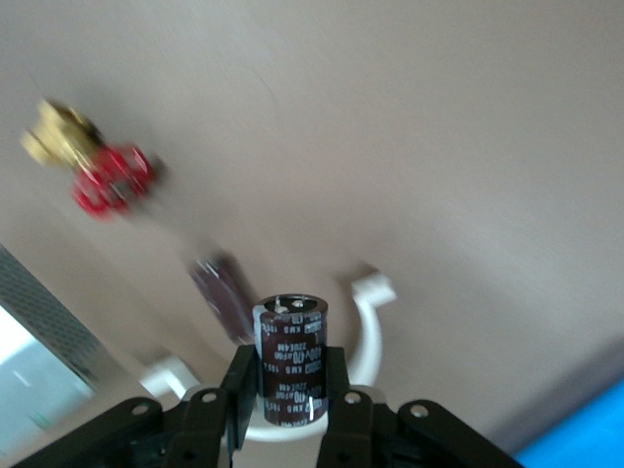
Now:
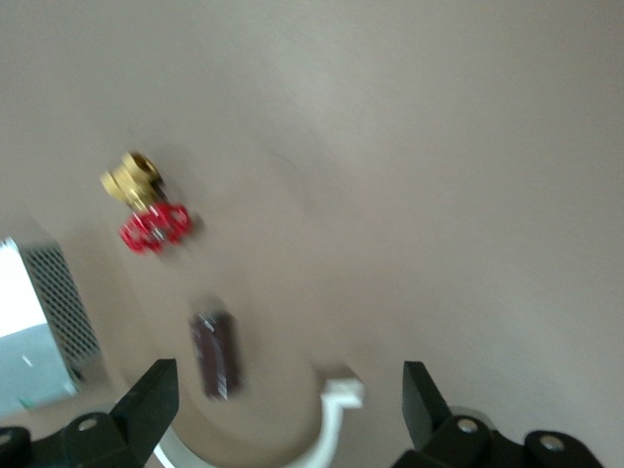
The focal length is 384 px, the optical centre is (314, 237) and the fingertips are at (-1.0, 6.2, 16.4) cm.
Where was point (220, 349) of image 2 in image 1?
[231, 290]
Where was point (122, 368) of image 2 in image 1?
[131, 349]
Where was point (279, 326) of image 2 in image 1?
[285, 246]
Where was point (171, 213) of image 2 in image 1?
[124, 160]
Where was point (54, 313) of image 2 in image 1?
[32, 322]
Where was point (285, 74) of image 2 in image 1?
out of view
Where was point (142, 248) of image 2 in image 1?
[105, 211]
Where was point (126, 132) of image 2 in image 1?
[28, 78]
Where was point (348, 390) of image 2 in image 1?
[375, 286]
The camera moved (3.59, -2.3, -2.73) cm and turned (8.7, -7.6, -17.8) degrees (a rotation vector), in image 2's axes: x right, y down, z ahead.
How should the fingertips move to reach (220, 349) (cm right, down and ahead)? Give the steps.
Same point in image 1: (231, 290)
Lens distortion: small
Without the rotation = (231, 290) rotated by (-8.7, 7.6, 17.8) degrees = (260, 328)
Disparity in x = 260 - 220 = 40 px
Pixels from centre = 260 - 314 = -54 px
Depth = (focal length * move right - pixels from centre * move ahead) / disparity = (384 * 3.59 - (-54) * (-2.73)) / 40 = (1378.56 - 147.42) / 40 = 1231.14 / 40 = 30.8 cm
Right of the camera = (x - centre x) * depth / focal length = (220 - 314) * 30.8 / 384 = -7.5 cm
Down from the camera = (y - centre y) * depth / focal length = (349 - 237) * 30.8 / 384 = 9.0 cm
Offset = (right, down, depth) - fingertips = (-7.5, 9.0, 30.8) - (-1.0, 6.2, 16.4) = (-6.5, 2.8, 14.4) cm
Between the fingers? no
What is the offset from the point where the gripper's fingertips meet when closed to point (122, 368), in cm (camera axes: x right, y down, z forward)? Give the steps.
Same point in image 1: (131, 349)
Lens distortion: small
Without the rotation = (131, 349) rotated by (-8.7, 7.6, 17.8) degrees = (150, 352)
Disparity in x = 150 - 122 = 28 px
Pixels from centre = 150 - 314 = -164 px
Depth = (focal length * move right - pixels from centre * move ahead) / disparity = (384 * 3.59 - (-164) * (-2.73)) / 28 = (1378.56 - 447.72) / 28 = 930.84 / 28 = 33.2 cm
Right of the camera ≈ -16.7 cm
Down from the camera ≈ 11.5 cm
Offset = (right, down, depth) - fingertips = (-16.7, 11.5, 33.2) - (-1.0, 6.2, 16.4) = (-15.7, 5.3, 16.8) cm
Between the fingers? no
